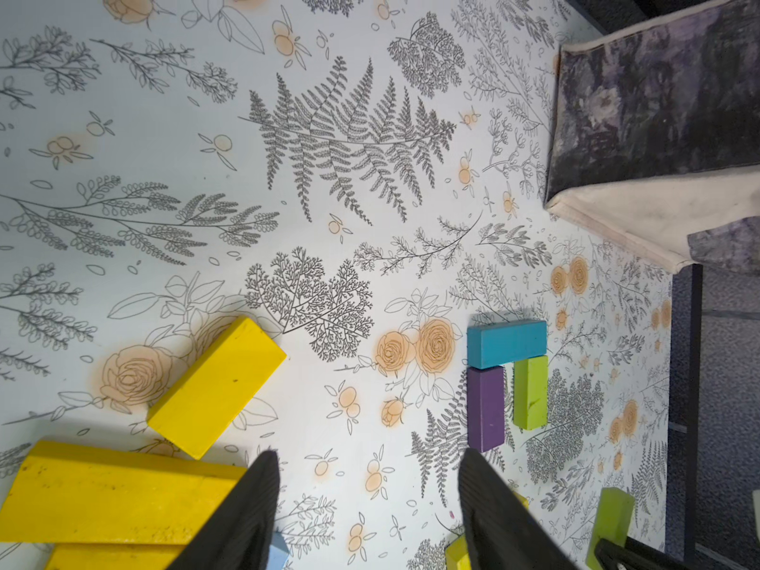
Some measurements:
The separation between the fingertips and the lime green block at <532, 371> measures 9.6 in.
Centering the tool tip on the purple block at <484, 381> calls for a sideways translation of 3.8 in right.
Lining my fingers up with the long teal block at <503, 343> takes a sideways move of 4.6 in right.
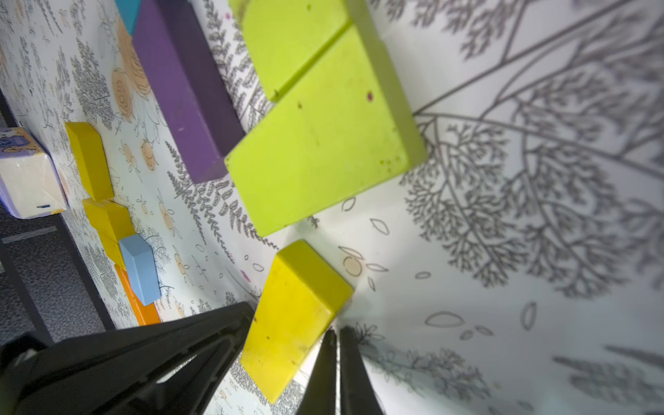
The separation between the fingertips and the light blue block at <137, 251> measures 8.1 in.
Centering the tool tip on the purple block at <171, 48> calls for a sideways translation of 2.3 in left.
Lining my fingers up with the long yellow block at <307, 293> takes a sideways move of 0.4 in left.
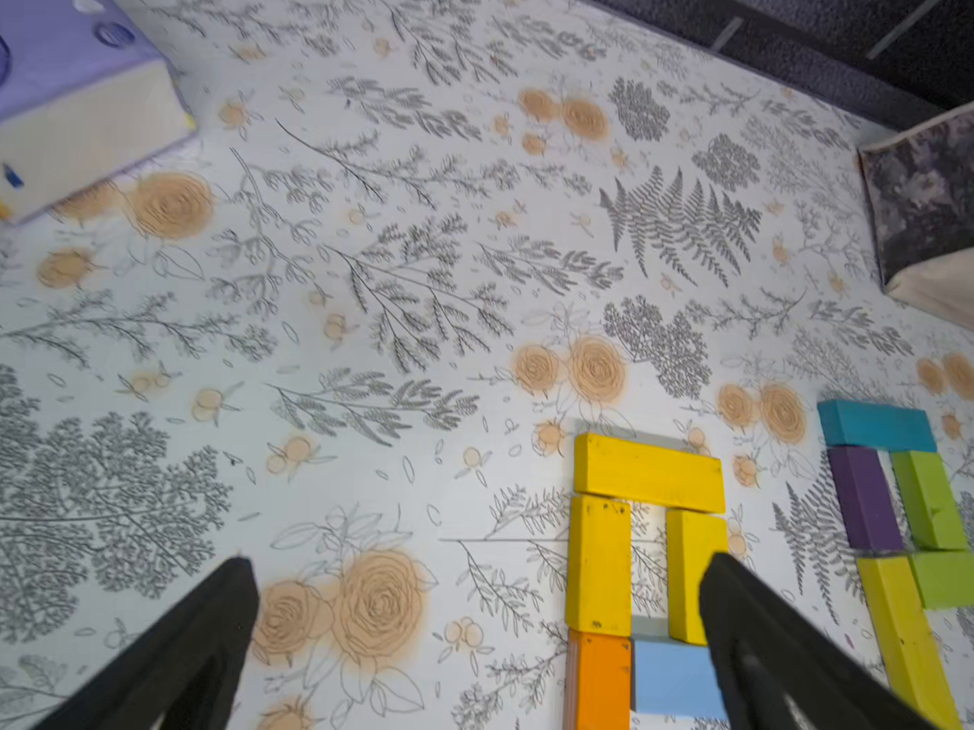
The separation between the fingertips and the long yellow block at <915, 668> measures 13.6 in.
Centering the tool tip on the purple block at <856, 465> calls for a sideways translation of 10.2 in right.
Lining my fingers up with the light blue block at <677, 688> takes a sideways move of 4.0 in right.
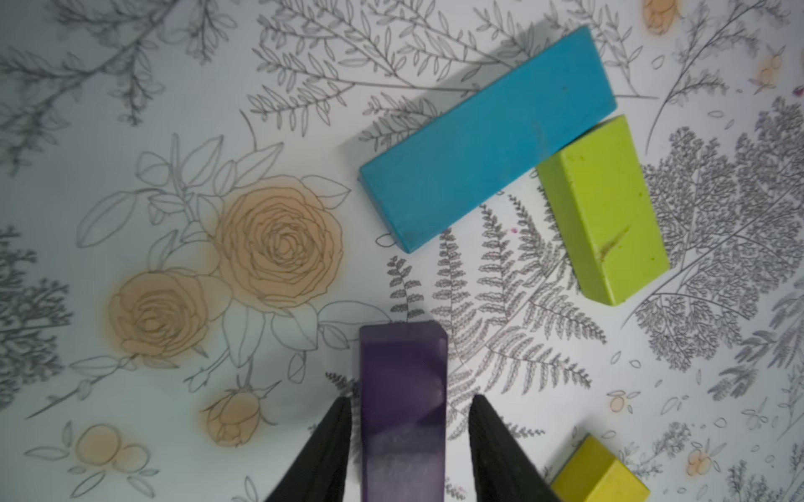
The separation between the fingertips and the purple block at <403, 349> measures 0.9 in.
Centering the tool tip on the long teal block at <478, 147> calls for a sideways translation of 0.9 in right.
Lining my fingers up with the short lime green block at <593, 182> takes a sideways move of 2.6 in right.
